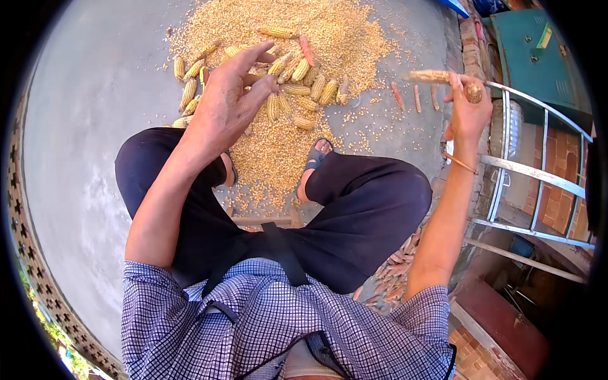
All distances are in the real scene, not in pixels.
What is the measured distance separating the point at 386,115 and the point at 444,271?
672 millimetres

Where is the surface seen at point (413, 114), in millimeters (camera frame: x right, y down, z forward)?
(507, -342, 766)

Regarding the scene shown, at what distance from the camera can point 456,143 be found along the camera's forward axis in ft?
0.737

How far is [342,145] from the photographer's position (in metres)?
0.743

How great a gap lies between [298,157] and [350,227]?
1.384 feet

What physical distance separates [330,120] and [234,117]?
599 mm

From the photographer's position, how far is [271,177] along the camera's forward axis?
0.728 m

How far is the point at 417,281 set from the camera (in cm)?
27.8

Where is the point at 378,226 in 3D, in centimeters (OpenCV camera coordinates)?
(13.3, 6.9, 33.0)

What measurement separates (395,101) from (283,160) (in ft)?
1.822

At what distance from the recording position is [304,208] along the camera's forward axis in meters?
0.772

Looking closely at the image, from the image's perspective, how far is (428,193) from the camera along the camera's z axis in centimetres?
30.8

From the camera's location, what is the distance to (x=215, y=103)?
0.149m

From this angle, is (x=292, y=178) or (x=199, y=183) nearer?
(x=199, y=183)

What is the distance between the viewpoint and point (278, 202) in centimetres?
75.9

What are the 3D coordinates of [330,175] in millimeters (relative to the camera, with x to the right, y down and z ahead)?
(70, -34, 529)

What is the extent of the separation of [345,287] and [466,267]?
4.810 ft

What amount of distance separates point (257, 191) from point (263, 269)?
0.443 metres

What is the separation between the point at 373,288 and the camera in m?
1.031
